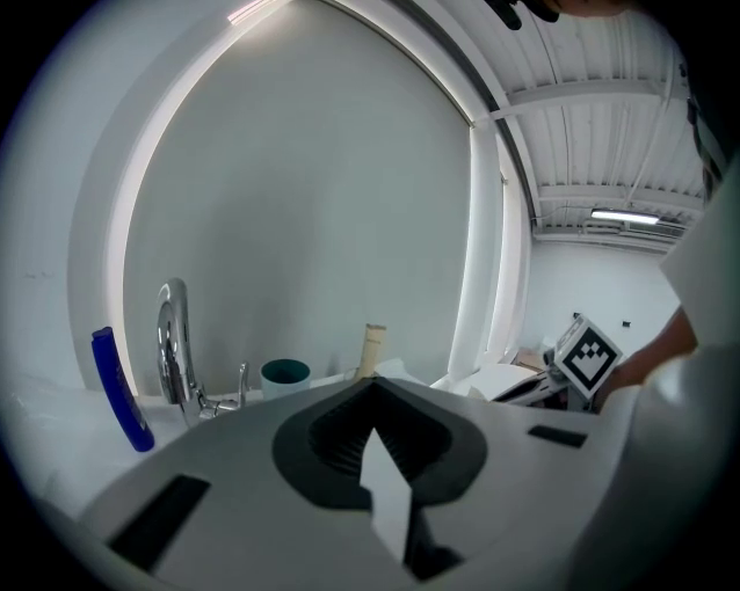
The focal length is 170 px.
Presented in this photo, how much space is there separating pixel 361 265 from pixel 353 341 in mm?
251

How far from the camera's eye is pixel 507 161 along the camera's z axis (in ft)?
4.136

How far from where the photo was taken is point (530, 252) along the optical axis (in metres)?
2.353

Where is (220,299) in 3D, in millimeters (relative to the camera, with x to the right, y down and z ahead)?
(-336, 9, 325)

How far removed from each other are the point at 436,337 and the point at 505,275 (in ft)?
4.505

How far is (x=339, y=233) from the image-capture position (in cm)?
48.7

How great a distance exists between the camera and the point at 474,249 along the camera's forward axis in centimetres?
101.6

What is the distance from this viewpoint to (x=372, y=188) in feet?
1.745

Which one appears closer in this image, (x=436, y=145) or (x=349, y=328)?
(x=349, y=328)

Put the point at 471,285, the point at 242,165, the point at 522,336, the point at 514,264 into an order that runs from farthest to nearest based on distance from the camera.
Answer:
the point at 522,336 → the point at 514,264 → the point at 471,285 → the point at 242,165

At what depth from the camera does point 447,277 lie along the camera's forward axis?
90.4cm

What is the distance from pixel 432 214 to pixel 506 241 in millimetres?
1511

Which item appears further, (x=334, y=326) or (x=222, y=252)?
(x=334, y=326)

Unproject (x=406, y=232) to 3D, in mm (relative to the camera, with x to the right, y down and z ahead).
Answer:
(144, -249, 658)

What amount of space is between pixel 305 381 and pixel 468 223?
4.041 feet

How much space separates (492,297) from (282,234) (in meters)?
1.189

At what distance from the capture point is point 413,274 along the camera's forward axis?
71.5 centimetres

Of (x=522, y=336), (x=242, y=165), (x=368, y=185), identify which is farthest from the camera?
(x=522, y=336)

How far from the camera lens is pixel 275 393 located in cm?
21.4

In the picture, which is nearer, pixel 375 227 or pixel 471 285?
pixel 375 227

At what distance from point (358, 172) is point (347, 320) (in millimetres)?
479

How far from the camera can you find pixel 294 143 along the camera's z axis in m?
0.356

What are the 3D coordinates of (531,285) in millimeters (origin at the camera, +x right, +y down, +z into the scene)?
(2735, -169, 2331)
